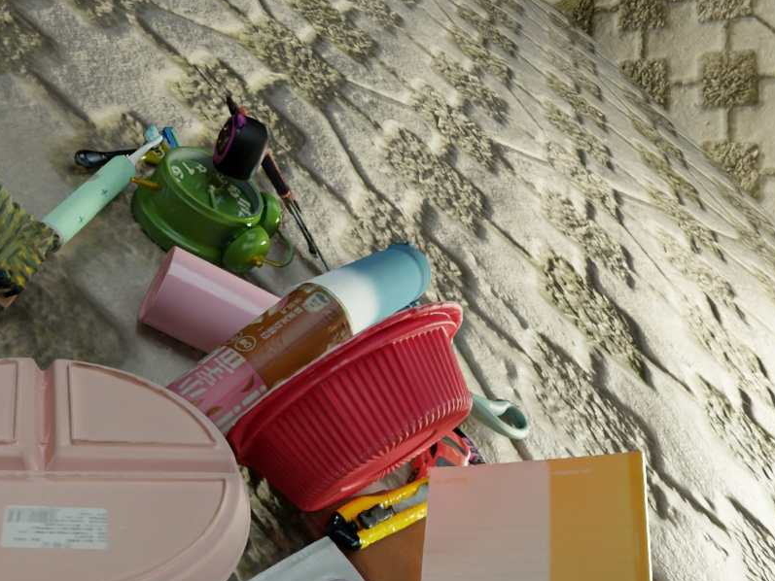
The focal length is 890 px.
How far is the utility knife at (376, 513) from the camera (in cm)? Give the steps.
Edge pixels: (323, 534), (428, 483)
Real span parallel to the image plane ≈ 8.4 cm
Apparent span = sqrt((428 - 323)^2 + (534 - 483)^2) = 117 px
Distance = focal length * real span / apparent span = 890 * 8.4 / 117 = 63.9 cm
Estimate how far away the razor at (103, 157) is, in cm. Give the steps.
Edge pixels: (77, 166), (175, 133)
Real span parallel to the image plane ≈ 9.8 cm
Apparent span = sqrt((175 - 77)^2 + (166 - 133)^2) = 103 px
Distance = focal length * real span / apparent span = 890 * 9.8 / 103 = 84.7 cm
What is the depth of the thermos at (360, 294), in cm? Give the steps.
Edge pixels: (305, 282), (432, 273)
Real span parallel to the image plane ≈ 12.0 cm
Apparent span = sqrt((432 - 305)^2 + (282 - 273)^2) = 127 px
Distance = focal length * real span / apparent span = 890 * 12.0 / 127 = 84.1 cm
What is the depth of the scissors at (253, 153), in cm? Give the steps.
Edge pixels: (228, 93), (326, 271)
Real span parallel to the image plane ≈ 20.6 cm
Apparent span = sqrt((326 - 228)^2 + (271 - 93)^2) = 203 px
Distance = focal length * real span / apparent span = 890 * 20.6 / 203 = 90.3 cm
